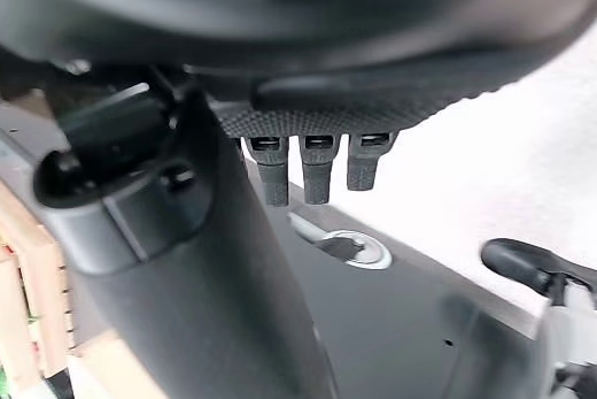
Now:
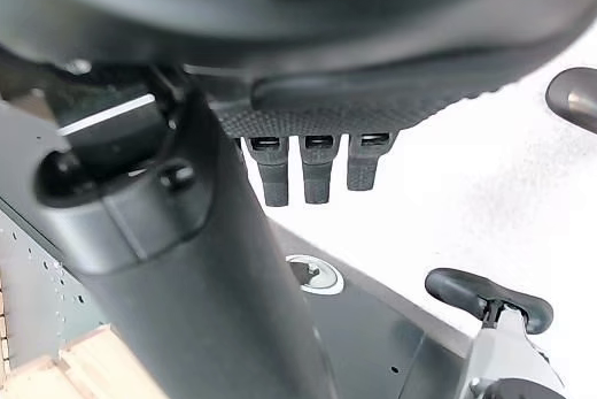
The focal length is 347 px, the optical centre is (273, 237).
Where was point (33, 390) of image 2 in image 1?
[108, 357]
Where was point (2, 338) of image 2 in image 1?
[66, 312]
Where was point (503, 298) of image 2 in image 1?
[566, 271]
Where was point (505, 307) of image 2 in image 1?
[569, 281]
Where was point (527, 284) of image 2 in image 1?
[589, 257]
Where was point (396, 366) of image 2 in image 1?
[450, 339]
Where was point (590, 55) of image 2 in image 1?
out of view
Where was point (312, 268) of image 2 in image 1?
[358, 243]
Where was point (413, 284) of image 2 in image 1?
[465, 257]
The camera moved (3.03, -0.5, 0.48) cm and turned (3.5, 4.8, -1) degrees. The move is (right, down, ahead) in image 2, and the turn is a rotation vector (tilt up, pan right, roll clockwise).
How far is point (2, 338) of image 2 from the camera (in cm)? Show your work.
Same point in image 1: (66, 312)
Lens distortion: small
Corrected for the turn = (66, 312) rotated by (-3.5, -4.8, 1) degrees = (19, 335)
Disparity in x = 19 − 2 = 17 px
Pixels from centre = 19 − 273 = -254 px
Depth = (focal length × move right − pixels from centre × move ahead) / disparity = (347 × 3.03 − (-254) × 0.48) / 17 = (1051.41 − (-121.92)) / 17 = 1173.33 / 17 = 69.0 cm
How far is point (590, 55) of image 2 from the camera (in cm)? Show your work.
Same point in image 1: out of view, so can't triangulate
Depth ≈ 43.3 cm
